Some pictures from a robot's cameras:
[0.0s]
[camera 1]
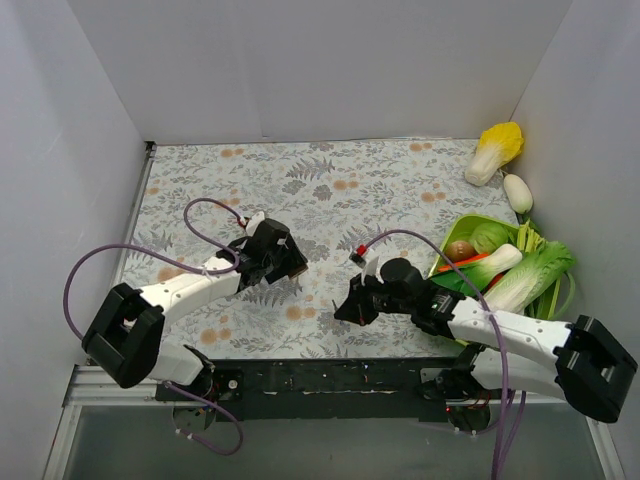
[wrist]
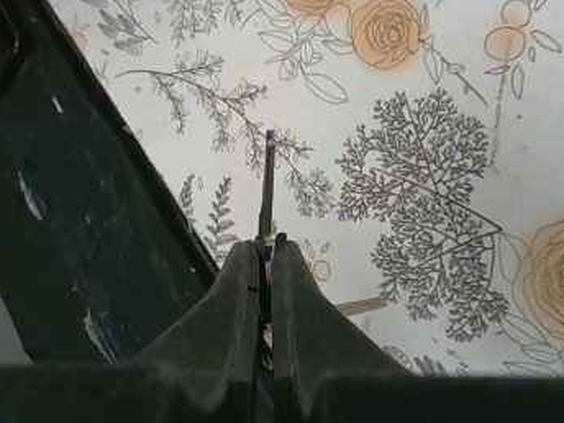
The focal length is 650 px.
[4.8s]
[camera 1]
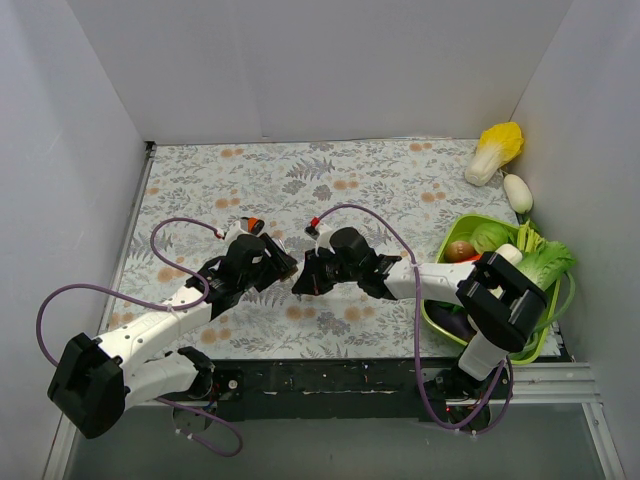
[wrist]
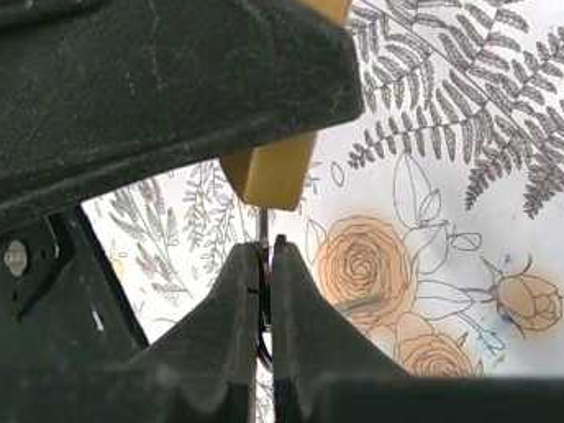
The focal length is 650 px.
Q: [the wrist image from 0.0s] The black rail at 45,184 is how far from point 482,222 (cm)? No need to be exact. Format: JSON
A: {"estimate_cm": 23}
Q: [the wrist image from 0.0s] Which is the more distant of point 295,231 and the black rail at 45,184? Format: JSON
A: {"estimate": "black rail at 45,184"}
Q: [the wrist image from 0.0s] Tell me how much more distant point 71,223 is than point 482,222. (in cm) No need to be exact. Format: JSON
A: {"estimate_cm": 11}
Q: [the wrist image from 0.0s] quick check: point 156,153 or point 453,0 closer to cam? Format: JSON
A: {"estimate": "point 453,0"}
